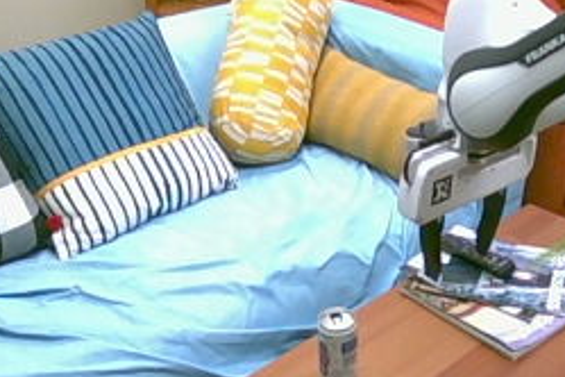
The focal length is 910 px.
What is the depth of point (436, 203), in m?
1.013
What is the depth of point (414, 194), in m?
0.991
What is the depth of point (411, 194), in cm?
99.3
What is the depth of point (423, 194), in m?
0.989
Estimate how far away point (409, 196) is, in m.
0.997
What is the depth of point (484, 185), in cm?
105.7
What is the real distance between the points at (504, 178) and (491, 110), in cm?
25.2
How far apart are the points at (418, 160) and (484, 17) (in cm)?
16.2
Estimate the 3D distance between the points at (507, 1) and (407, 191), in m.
0.224
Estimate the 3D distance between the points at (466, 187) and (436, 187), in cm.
4.8
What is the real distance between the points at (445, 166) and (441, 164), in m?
0.008
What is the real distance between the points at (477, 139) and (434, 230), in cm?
20.3
